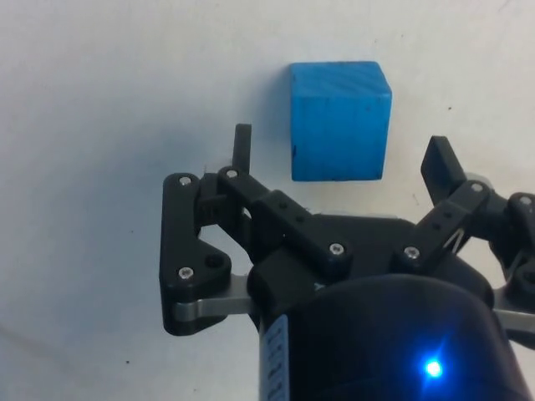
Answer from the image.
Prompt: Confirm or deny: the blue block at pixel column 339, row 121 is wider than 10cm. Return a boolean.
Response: False

